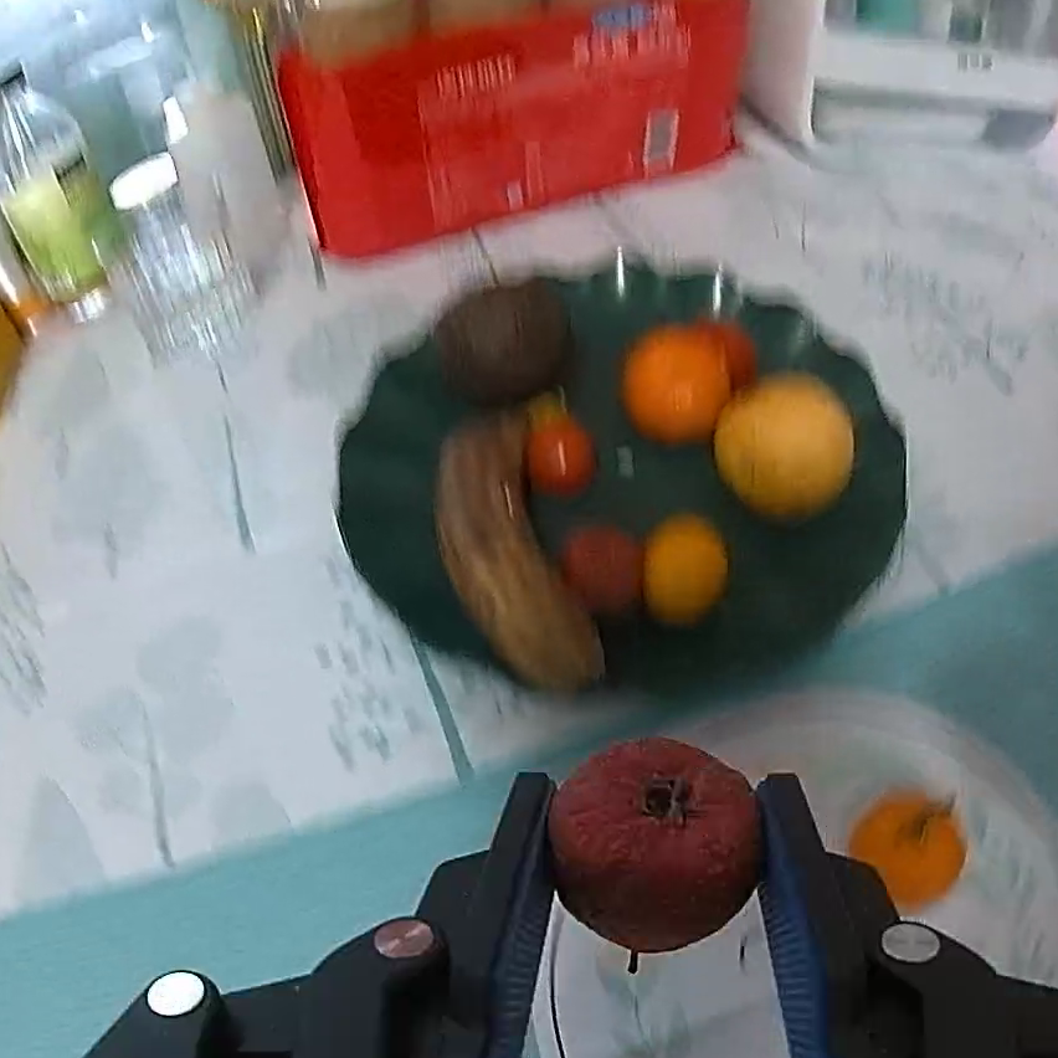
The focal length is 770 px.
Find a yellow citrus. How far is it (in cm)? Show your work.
Position in the image: (782, 448)
Edge pixels: (784, 374), (784, 518)
Span in pixels = 518 - 374 = 144 px
Actual span ~ 5.8 cm
Distance = focal length * actual span / span in pixels = 770 * 5.8 / 144 = 31.0 cm
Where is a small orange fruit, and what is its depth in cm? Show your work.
Position in the image: (683, 569)
Edge pixels: (685, 515), (685, 625)
Span in pixels = 625 - 515 = 110 px
Actual span ~ 4.1 cm
Distance = focal length * actual span / span in pixels = 770 * 4.1 / 110 = 28.7 cm
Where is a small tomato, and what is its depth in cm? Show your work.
Position in the image: (559, 455)
Edge pixels: (560, 417), (560, 496)
Span in pixels = 496 - 417 = 79 px
Actual span ~ 3.2 cm
Distance = focal length * actual span / span in pixels = 770 * 3.2 / 79 = 31.2 cm
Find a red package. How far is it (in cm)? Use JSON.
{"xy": [513, 113], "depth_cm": 35.8}
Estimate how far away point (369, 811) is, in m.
0.258
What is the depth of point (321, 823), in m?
0.255
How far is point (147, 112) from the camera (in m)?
0.360
